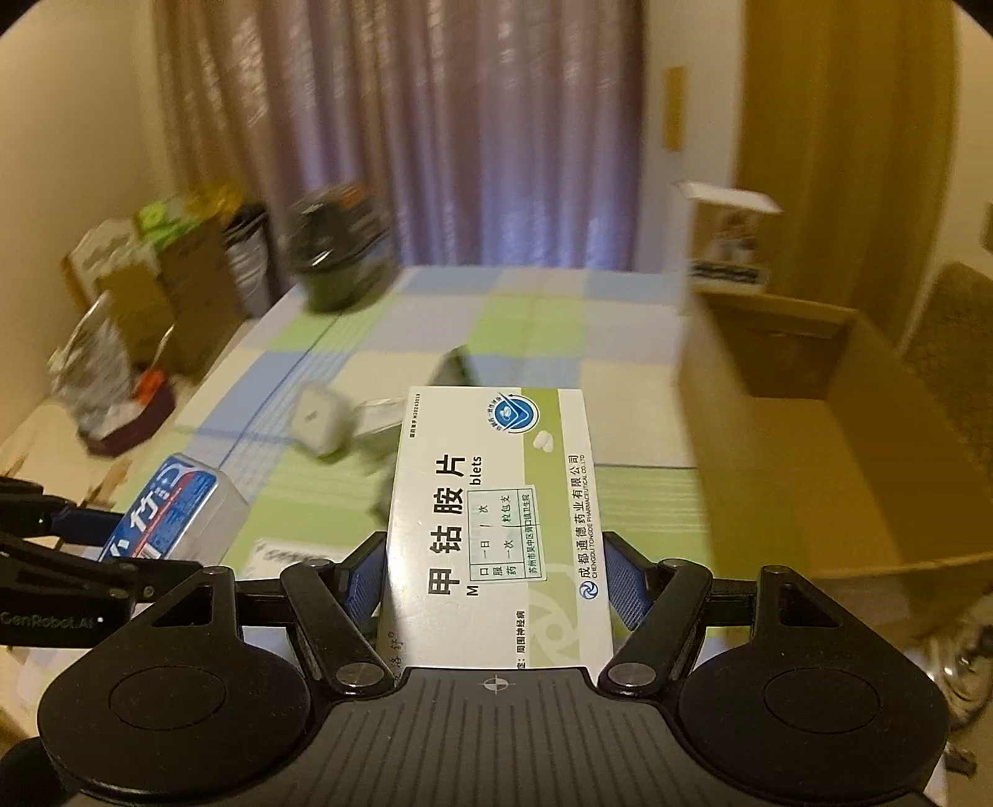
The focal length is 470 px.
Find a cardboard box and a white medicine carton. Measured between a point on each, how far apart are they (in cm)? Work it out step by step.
Cardboard box: at (836, 472), depth ~ 39.0 cm
White medicine carton: at (494, 544), depth ~ 13.2 cm
Difference in the image plane ~ 35.7 cm
Depth difference = 39.0 - 13.2 = 25.8 cm
Distance = sqrt(difference in the image plane**2 + depth difference**2) = sqrt(35.7**2 + 25.8**2) = 44.0 cm
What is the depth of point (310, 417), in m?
0.437
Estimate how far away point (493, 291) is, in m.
0.705
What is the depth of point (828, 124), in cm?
49.7
